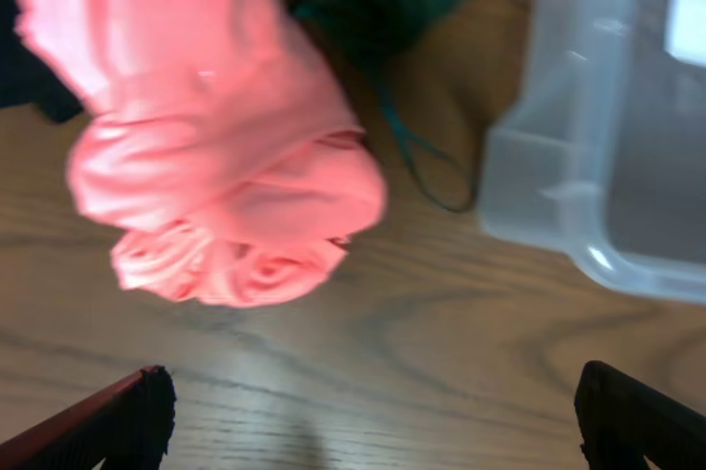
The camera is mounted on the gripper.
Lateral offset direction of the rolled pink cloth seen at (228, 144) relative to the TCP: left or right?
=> The rolled pink cloth seen at (228, 144)? left.
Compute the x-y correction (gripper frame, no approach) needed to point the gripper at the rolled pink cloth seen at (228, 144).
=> Move the gripper 68 millimeters left and 21 millimeters up.
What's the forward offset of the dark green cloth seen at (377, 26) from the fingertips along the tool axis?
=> 178 millimeters in the pointing direction.
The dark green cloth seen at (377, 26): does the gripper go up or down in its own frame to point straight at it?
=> In the gripper's own frame, the vertical direction toward the dark green cloth seen at (377, 26) is up.
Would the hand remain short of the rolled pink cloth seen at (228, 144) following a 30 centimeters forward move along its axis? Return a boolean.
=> False
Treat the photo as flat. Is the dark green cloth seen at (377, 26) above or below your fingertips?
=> In the photo, the dark green cloth seen at (377, 26) is above the fingertips.
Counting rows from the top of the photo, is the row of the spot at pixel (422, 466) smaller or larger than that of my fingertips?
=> The row number is larger for the spot at pixel (422, 466).
